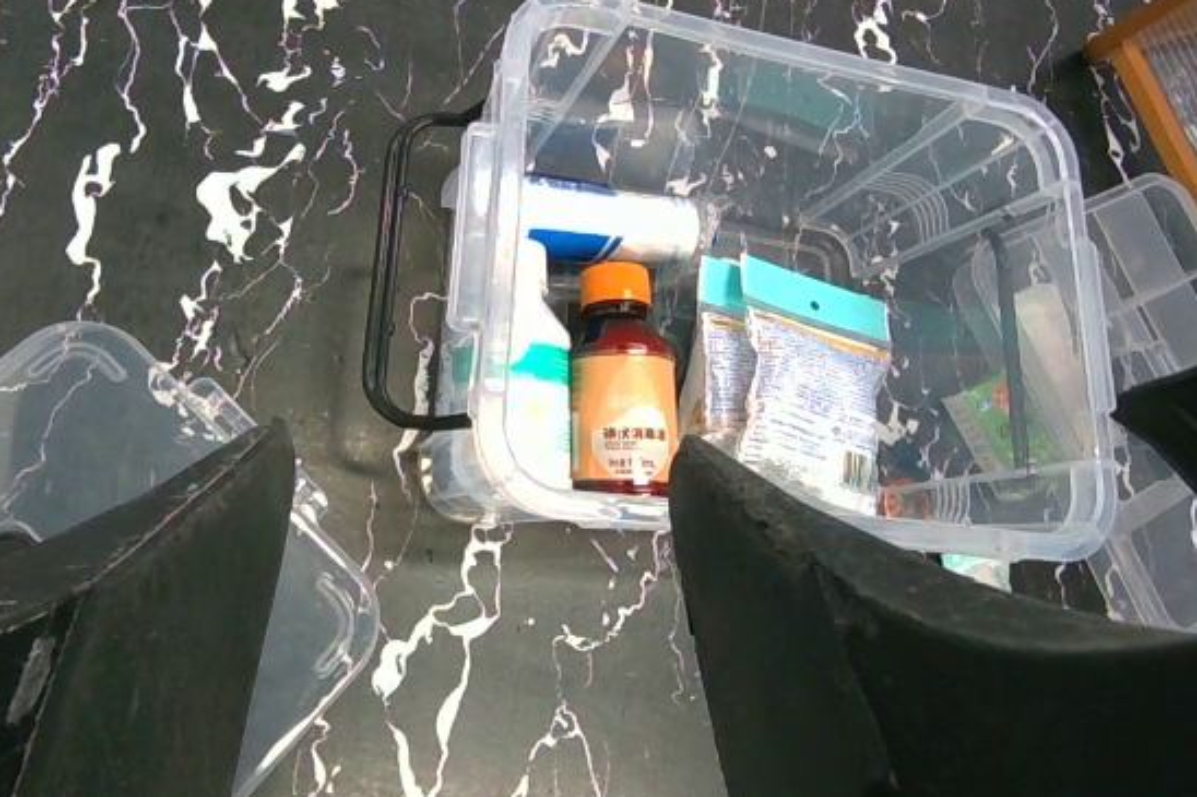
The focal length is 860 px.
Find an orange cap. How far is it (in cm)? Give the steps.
Location: (612, 282)
Edges: (582, 284), (649, 284)
Span in pixels = 649 − 582 = 67 px
True span ≈ 2.7 cm
Depth = focal length × true span ÷ span in pixels = 860 × 2.7 ÷ 67 = 34.7 cm
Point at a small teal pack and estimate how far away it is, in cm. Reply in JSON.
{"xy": [820, 337], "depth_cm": 35.7}
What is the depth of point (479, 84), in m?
0.393
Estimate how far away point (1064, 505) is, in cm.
28.4
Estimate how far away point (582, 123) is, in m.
0.335
